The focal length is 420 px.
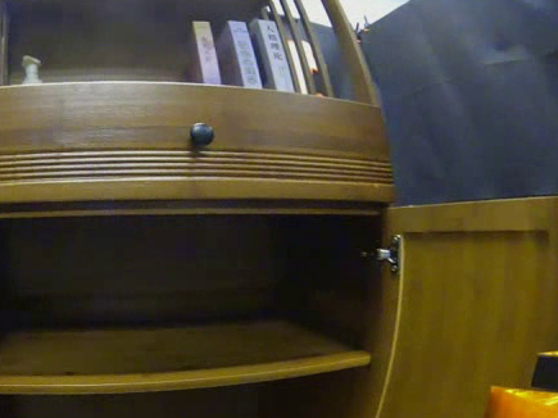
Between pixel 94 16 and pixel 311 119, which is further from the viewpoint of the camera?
pixel 94 16

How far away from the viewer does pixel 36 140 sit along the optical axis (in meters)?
0.34

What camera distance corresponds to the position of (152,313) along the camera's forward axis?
713mm

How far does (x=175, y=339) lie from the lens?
568mm

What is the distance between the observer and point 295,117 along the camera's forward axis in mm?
483

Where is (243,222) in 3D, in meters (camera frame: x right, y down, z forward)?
(-0.071, 0.030, 0.804)

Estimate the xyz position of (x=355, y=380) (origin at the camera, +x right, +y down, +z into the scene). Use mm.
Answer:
(134, 259, 549)

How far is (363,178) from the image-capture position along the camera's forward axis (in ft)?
1.68

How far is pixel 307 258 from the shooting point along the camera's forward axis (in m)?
0.74

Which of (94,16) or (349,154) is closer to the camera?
(349,154)

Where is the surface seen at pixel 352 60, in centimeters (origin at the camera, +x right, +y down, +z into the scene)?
(13.4, -24.3, 58.5)

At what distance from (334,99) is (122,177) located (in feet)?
0.97

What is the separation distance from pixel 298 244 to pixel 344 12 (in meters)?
0.47

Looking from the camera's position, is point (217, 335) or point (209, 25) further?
point (209, 25)

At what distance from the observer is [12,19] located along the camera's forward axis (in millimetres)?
639

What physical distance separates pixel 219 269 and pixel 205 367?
347mm

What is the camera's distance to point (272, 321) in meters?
0.73

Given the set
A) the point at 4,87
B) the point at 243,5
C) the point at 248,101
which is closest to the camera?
the point at 4,87

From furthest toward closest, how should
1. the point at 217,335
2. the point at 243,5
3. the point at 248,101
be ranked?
the point at 243,5 > the point at 217,335 > the point at 248,101

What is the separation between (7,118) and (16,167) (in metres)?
0.06

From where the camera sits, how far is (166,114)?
411 millimetres

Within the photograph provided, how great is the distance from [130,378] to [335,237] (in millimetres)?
392

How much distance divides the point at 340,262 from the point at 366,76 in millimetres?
307
